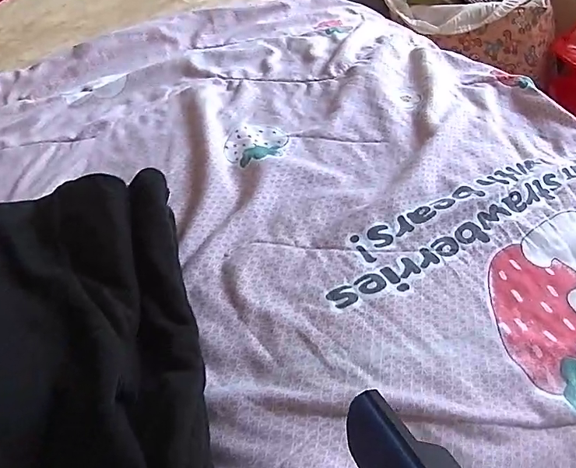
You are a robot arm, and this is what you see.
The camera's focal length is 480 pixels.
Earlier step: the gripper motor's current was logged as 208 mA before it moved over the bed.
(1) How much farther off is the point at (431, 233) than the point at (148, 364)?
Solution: About 9.8 centimetres.
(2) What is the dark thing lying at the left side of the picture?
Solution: It is a piece of black fabric, apparently a folded garment.
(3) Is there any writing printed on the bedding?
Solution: Yes, there is writing printed on it.
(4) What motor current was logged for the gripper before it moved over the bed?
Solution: 208 mA
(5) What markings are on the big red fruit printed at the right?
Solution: Small white seed-like marks
